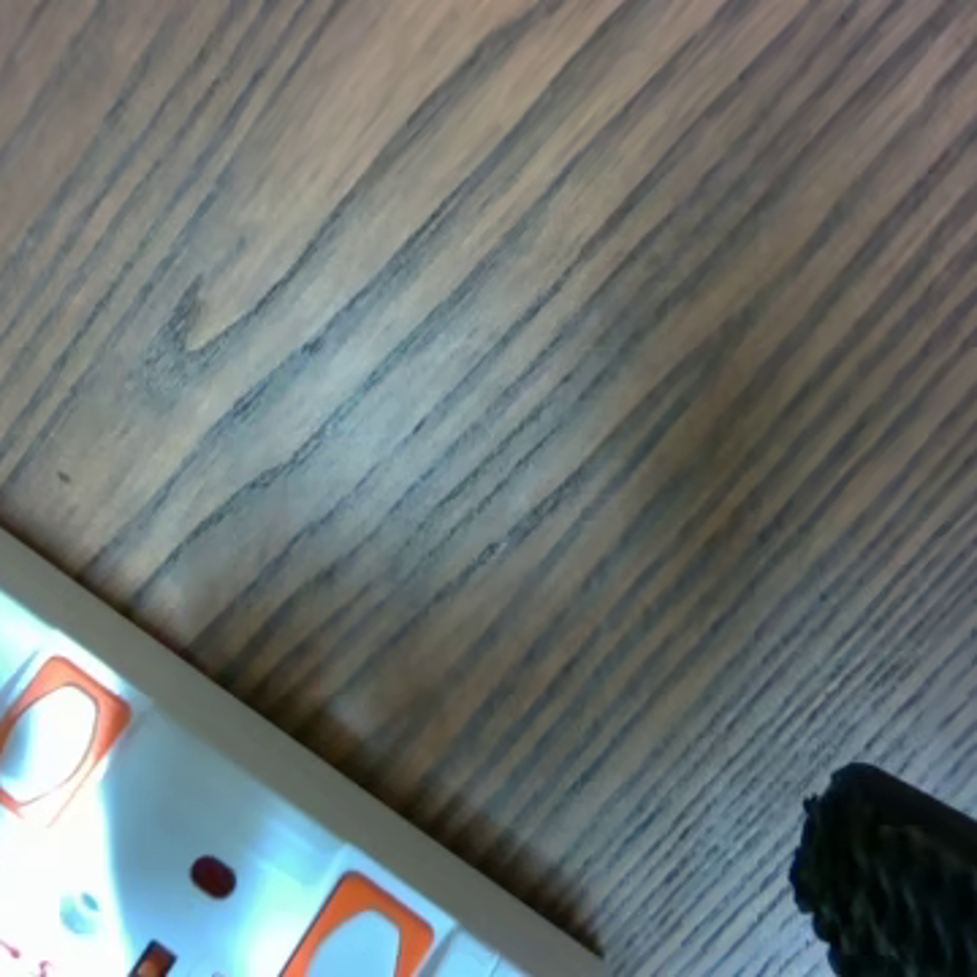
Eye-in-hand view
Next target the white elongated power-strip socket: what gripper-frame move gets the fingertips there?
Go 3.0 cm to the left, 2.9 cm down and 2.0 cm forward.
